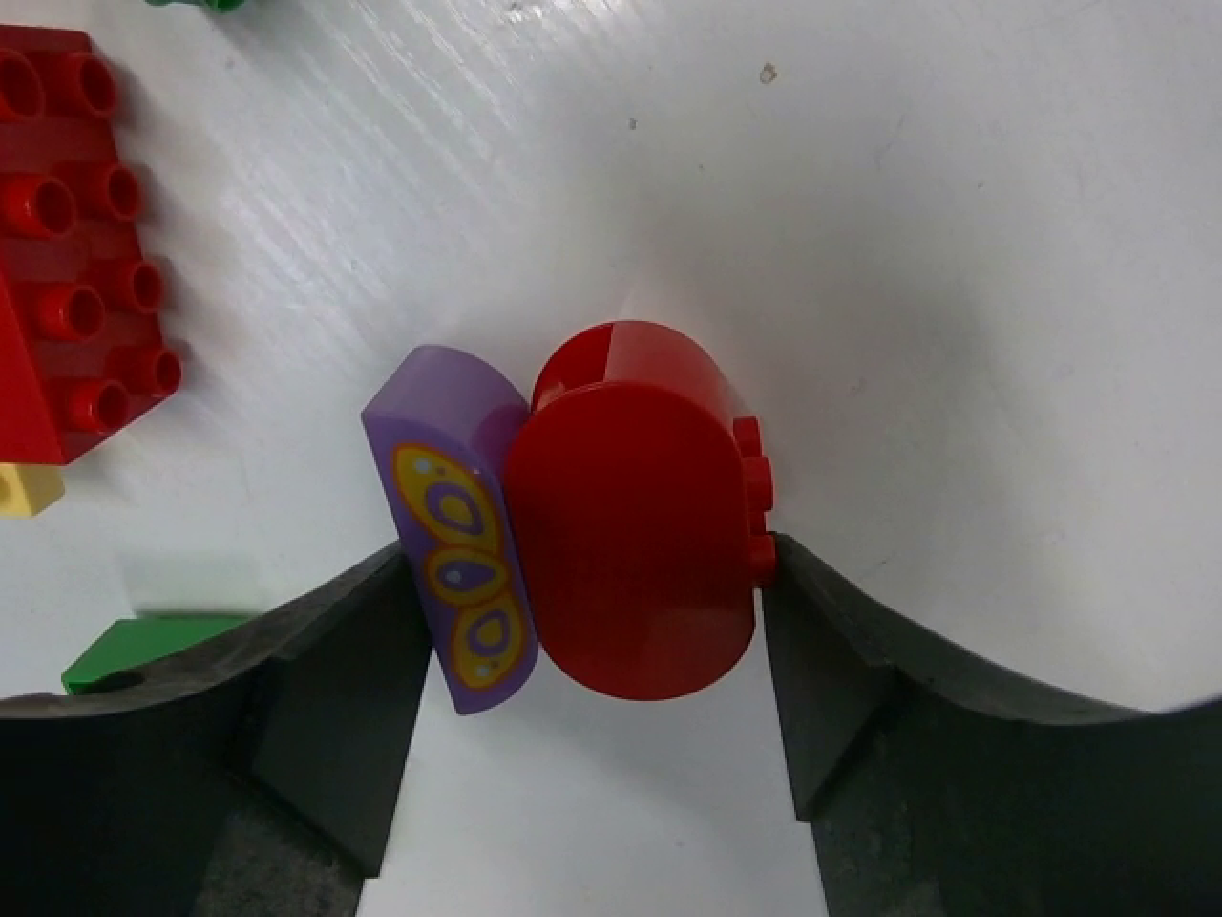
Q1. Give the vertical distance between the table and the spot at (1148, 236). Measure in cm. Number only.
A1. 0.0

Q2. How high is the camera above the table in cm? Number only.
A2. 13.3

